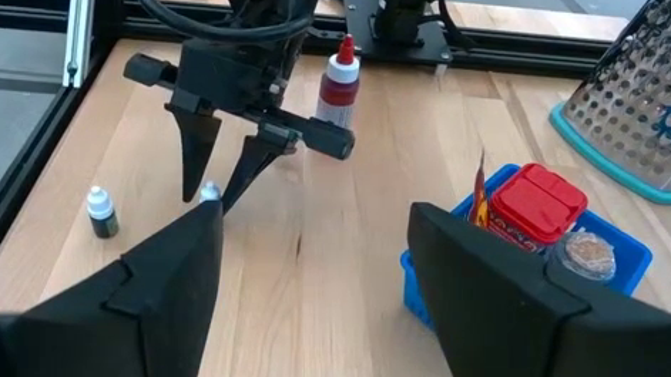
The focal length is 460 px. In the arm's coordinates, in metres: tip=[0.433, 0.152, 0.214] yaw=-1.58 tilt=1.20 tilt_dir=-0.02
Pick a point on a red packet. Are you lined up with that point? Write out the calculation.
Red packet: pixel (480, 209)
Where the gripper would land if it went straight down: below the image
Error right in the image: about 0.134 m
Error up in the image: about 0.136 m
Image right, in the arm's axes = (cos(yaw), sin(yaw)) = (cos(-1.58), sin(-1.58)) = (-0.009, -1.000)
Image up, in the arm's axes = (-sin(yaw), cos(yaw)) = (1.000, -0.009)
Move = error right * image right + error up * image up = 0.134 * (-0.009, -1.000) + 0.136 * (1.000, -0.009) = (0.135, -0.135) m
Target = tip + move = (0.433, 0.152) + (0.135, -0.135) = (0.568, 0.017) m
Distance to move = sqrt(0.135^2 + (-0.135)^2) = 0.191 m
Lined up (within 0.02 m)? 0.191 >= 0.02, so no
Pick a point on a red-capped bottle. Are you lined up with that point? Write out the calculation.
Red-capped bottle: pixel (336, 87)
Where the gripper would land if it went straight down: below the image
Error right in the image: about 0.048 m
Error up in the image: about 0.271 m
Image right, in the arm's axes = (cos(yaw), sin(yaw)) = (cos(-1.58), sin(-1.58)) = (-0.009, -1.000)
Image up, in the arm's axes = (-sin(yaw), cos(yaw)) = (1.000, -0.009)
Move = error right * image right + error up * image up = 0.048 * (-0.009, -1.000) + 0.271 * (1.000, -0.009) = (0.271, -0.050) m
Target = tip + move = (0.433, 0.152) + (0.271, -0.050) = (0.704, 0.102) m
Distance to move = sqrt(0.271^2 + (-0.050)^2) = 0.276 m
Lined up (within 0.02 m)? 0.276 >= 0.02, so no
